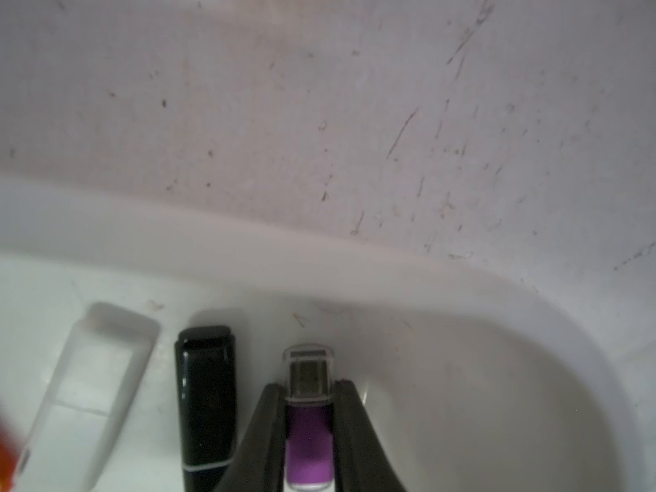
Range to the point at 98,430? A rough figure will do. Tell me briefly.
Roughly 3 inches.
Report the depth value at the purple flash drive at 308,442. A rough figure will do. Tell me briefly.
The depth is 3 inches.
How far apart are the glossy black flash drive at 207,399 and the point at 64,140 in real space, point to point? A rough figure will do. Tell me briefly.
It's about 3 inches.
What's farther from the viewpoint: the point at 503,22 or the point at 93,282? Tell me briefly.
The point at 503,22 is the more distant one.
i need the depth for the glossy black flash drive at 207,399
A rough figure will do. Tell me briefly.
Close to 3 inches.
Where along the depth axis is the point at 24,210, counting from the camera? A rough figure will do. Tell me briefly.
About 3 inches from the camera.
depth of the point at 118,338
A rough figure will do. Tell me briefly.
Around 3 inches.
Work out how far the point at 503,22 is from the purple flash drive at 308,442. A rough figure will do. Tell me briefly.
It comes to 6 inches.
